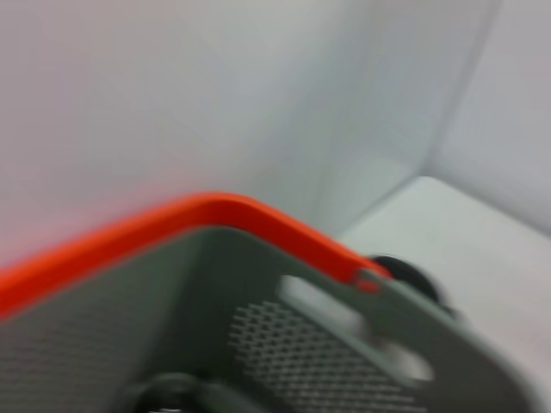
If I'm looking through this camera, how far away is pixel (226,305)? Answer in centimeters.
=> 41.5 centimeters
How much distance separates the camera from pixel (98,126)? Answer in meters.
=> 0.287 meters
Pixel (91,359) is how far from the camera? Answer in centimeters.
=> 36.2 centimeters
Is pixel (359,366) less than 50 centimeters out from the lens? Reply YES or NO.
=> YES
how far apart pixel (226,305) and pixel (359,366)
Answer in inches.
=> 4.4 inches
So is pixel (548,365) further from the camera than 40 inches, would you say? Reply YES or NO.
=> NO
